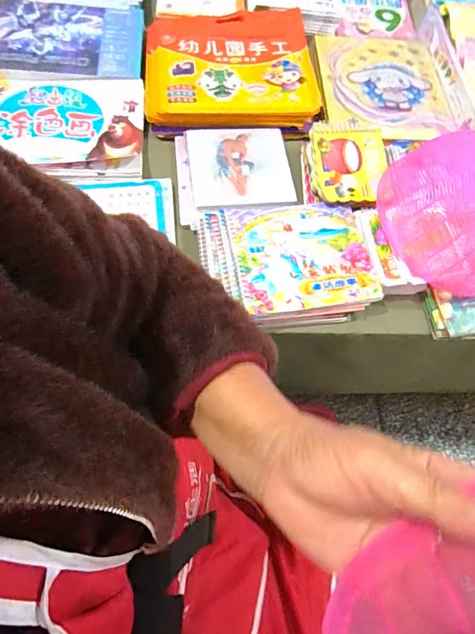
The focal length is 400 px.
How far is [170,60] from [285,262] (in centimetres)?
45.9

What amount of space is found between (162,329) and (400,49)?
2.997 ft

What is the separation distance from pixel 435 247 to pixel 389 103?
35.7cm

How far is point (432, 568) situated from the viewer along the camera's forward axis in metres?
0.184

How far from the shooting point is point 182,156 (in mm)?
712

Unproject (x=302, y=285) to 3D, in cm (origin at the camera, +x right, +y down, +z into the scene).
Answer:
(9.6, -4.7, 60.1)

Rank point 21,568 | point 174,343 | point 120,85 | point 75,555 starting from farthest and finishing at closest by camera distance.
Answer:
1. point 120,85
2. point 174,343
3. point 75,555
4. point 21,568

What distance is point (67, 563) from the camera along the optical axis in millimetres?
190

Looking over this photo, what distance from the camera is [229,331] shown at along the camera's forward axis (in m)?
0.278

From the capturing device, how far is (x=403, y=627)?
0.181 m

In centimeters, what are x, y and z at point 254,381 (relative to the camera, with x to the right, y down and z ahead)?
(1.2, 4.3, 27.3)

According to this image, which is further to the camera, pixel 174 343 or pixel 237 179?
pixel 237 179

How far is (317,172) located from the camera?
0.680 m

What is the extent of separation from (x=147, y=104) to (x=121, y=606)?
73.0 cm

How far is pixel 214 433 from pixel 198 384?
35 millimetres

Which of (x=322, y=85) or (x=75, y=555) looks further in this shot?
(x=322, y=85)

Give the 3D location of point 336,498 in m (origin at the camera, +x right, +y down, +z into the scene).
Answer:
(0.049, 0.090, 0.201)

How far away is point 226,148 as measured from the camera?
70.3 cm

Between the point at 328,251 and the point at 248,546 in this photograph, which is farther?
the point at 328,251

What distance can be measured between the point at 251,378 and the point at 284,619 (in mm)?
417

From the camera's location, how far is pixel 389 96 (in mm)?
785

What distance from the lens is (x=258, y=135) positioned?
729 millimetres

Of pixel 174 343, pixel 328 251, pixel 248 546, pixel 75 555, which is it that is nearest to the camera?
pixel 75 555
